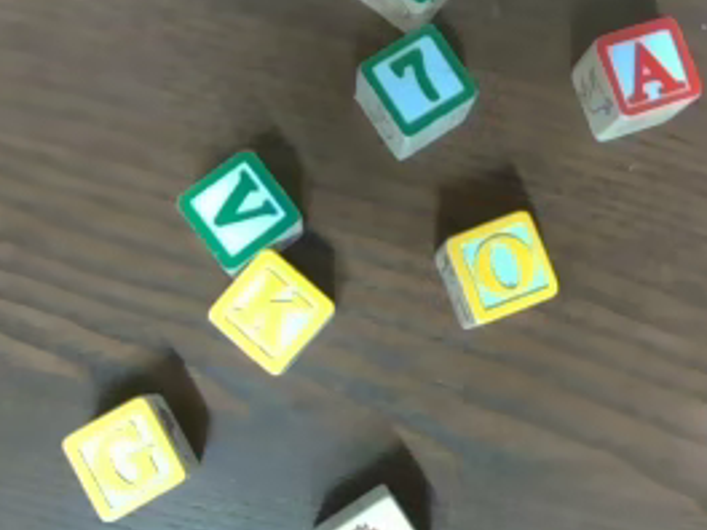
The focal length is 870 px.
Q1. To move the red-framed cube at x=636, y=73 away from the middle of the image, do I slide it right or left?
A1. right

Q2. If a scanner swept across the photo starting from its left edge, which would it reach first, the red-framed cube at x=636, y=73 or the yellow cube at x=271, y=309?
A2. the yellow cube

